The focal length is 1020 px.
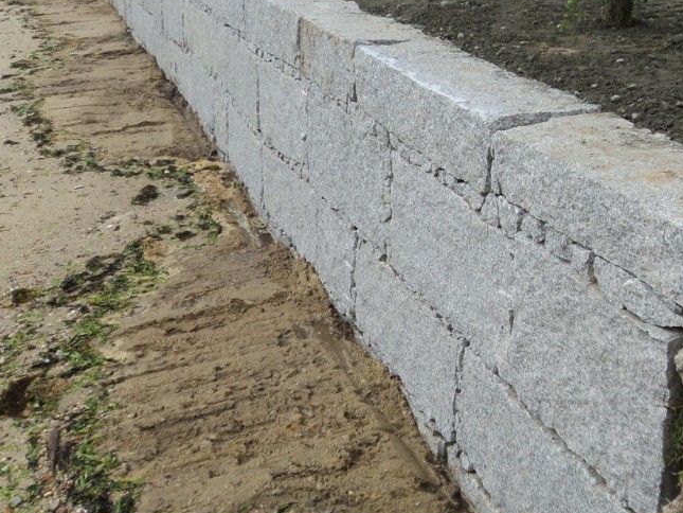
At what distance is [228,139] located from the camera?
8140 mm

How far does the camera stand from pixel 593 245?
9.49ft

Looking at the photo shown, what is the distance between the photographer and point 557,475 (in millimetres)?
3309

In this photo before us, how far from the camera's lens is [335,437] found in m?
4.65

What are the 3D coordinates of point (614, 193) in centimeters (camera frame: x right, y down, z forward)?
(76, -17, 276)

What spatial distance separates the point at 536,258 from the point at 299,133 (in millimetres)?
2862

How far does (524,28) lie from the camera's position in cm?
592

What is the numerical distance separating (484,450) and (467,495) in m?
0.34

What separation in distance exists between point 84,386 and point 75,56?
26.9 ft

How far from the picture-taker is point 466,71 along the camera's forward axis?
4198 millimetres

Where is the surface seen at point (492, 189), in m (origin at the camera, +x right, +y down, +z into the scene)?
(0.53, -0.23, 3.49)

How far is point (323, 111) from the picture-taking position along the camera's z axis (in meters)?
5.36

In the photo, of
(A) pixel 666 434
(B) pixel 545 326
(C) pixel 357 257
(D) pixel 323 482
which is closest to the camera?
(A) pixel 666 434

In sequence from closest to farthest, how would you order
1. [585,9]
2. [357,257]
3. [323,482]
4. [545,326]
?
[545,326] → [323,482] → [357,257] → [585,9]

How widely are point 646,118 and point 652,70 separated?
898 mm

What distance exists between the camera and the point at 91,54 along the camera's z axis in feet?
41.4

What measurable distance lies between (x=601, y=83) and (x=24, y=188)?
521 centimetres

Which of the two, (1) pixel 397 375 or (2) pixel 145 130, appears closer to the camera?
(1) pixel 397 375

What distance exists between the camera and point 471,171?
3.62 m

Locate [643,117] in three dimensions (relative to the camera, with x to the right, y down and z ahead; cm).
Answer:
(123, -57, 403)

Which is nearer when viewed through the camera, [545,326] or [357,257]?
[545,326]

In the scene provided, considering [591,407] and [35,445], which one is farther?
[35,445]

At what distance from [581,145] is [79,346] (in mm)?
3449
